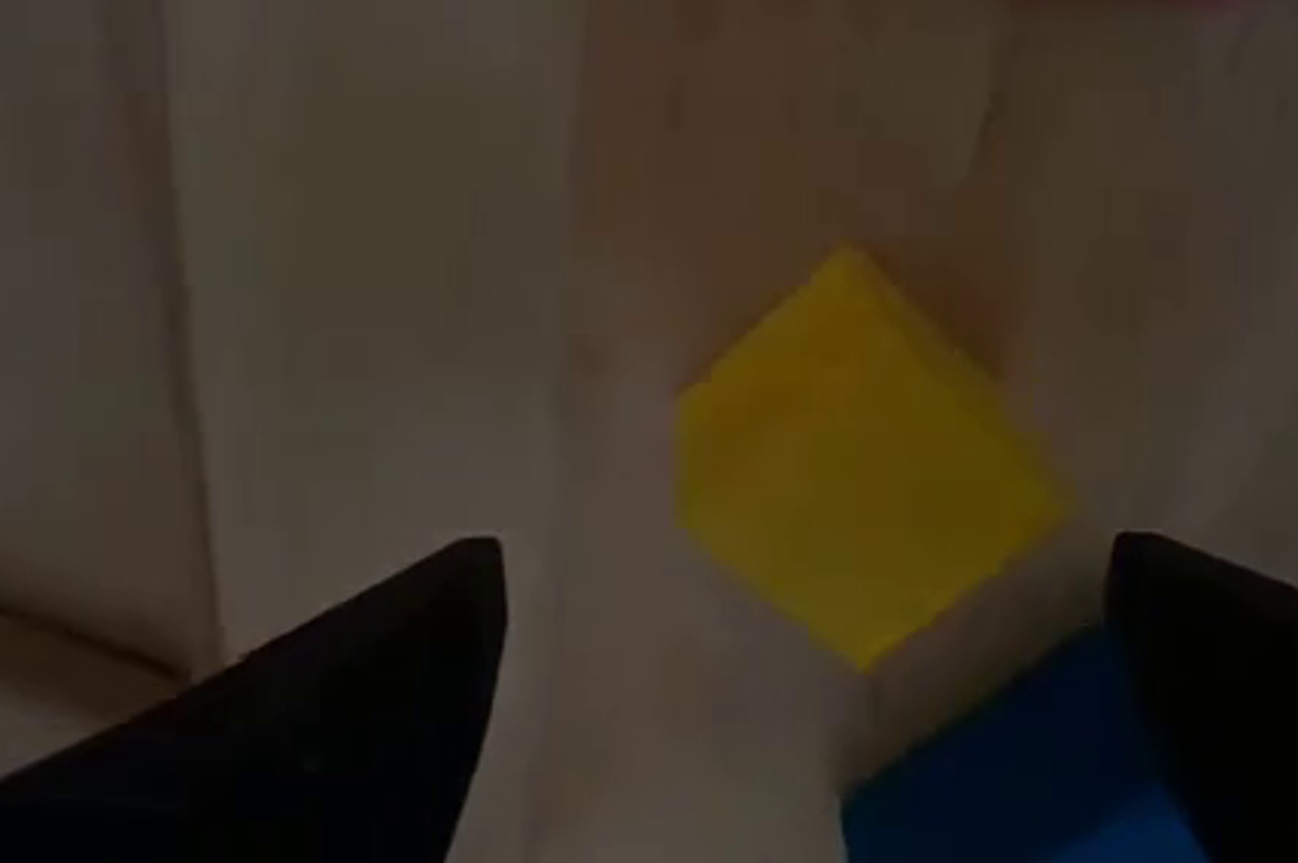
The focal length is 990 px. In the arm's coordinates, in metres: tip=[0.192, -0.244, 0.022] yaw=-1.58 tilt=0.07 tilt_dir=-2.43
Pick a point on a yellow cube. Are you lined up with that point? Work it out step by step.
Yellow cube: pixel (864, 457)
Going straight down, the gripper lands at: (808, 575)
Gap right in the image ≈ 0.006 m
Gap up in the image ≈ 0.016 m
Image right, in the arm's axes = (cos(yaw), sin(yaw)) = (cos(-1.58), sin(-1.58)) = (-0.009, -1.000)
Image up, in the arm's axes = (-sin(yaw), cos(yaw)) = (1.000, -0.009)
Move = gap right * image right + gap up * image up = 0.006 * (-0.009, -1.000) + 0.016 * (1.000, -0.009) = (0.016, -0.006) m
Target = tip + move = (0.192, -0.244) + (0.016, -0.006) = (0.208, -0.250) m
Distance to move = sqrt(0.016^2 + (-0.006)^2) = 0.017 m
Lined up (within 0.02 m)? 0.017 < 0.02, so yes
